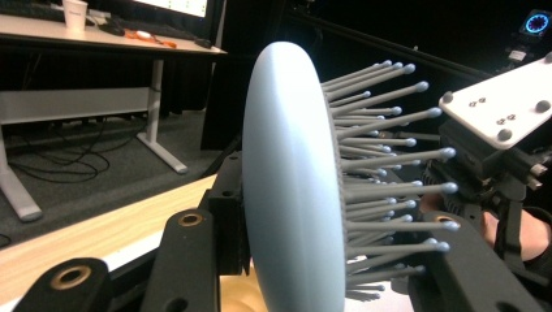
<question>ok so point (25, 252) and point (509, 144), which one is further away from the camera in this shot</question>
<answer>point (25, 252)</answer>
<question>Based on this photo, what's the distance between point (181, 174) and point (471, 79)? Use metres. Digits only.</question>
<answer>1.502</answer>
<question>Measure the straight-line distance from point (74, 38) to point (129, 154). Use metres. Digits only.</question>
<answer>0.971</answer>
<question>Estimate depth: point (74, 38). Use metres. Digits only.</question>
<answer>0.866</answer>
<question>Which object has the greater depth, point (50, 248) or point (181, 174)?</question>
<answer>point (181, 174)</answer>
